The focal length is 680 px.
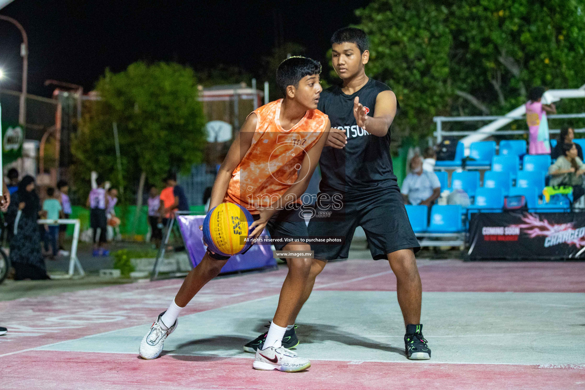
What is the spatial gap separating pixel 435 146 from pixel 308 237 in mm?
14373

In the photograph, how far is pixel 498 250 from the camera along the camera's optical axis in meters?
12.3

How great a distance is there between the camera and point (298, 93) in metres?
4.23

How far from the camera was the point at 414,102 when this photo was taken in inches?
989

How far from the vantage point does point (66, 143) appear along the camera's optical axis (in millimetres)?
33281

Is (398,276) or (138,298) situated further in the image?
(138,298)

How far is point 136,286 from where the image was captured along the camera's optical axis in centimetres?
966

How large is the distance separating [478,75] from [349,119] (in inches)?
927

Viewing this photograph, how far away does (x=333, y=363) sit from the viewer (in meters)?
4.33

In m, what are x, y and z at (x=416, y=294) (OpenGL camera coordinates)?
(0.83, -0.67, -4.59)

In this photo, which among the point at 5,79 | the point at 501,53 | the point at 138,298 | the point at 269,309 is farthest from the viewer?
the point at 5,79

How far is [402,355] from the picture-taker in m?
4.59

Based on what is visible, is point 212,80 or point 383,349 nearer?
point 383,349

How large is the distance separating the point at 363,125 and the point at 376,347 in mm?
1664

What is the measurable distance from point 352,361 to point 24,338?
284cm

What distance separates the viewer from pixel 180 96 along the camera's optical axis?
32031 millimetres

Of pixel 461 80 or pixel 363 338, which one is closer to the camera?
pixel 363 338

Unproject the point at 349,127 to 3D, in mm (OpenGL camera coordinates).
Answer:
(398, 476, -4789)

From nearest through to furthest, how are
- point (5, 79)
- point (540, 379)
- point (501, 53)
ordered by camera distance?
point (540, 379), point (501, 53), point (5, 79)

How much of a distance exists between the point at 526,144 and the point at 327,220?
41.3 feet

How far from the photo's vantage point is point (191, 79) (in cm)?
3344

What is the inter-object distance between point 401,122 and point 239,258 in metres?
16.4

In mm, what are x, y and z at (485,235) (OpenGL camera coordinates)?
(3529, -747, -12422)
